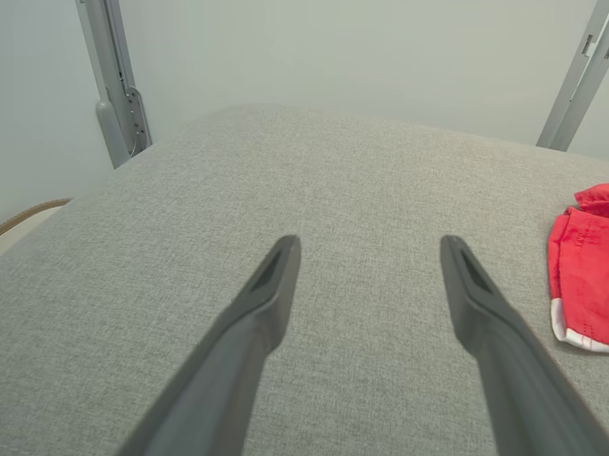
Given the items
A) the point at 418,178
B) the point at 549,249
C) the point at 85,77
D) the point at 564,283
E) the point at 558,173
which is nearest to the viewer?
the point at 564,283

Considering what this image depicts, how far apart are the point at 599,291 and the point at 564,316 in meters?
0.05

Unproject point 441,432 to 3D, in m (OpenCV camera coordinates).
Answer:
(0.071, 0.107, 0.172)

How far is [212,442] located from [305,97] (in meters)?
0.83

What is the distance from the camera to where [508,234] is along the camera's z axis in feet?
0.89

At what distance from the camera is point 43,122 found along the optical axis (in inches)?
25.67

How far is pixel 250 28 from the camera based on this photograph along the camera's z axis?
76.1 cm

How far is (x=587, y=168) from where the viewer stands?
39.2 centimetres

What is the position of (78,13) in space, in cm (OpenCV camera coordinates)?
(-41.3, -39.6, 68.5)

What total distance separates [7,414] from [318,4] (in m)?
0.77

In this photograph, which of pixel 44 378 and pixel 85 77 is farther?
pixel 85 77

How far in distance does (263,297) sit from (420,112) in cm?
78.3

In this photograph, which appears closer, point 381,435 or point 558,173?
point 381,435

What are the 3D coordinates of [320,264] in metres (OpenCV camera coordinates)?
(0.012, 0.026, 0.250)

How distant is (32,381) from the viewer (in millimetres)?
200

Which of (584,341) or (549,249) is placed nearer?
(584,341)

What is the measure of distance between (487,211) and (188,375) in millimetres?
300

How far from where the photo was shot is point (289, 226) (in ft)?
0.92

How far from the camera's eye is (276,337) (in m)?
0.09

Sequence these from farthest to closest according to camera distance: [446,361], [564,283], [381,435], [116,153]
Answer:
[116,153] > [564,283] > [446,361] > [381,435]

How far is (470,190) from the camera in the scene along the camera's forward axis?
0.33m

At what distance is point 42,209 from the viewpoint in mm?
651

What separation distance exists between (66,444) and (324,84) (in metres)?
0.76
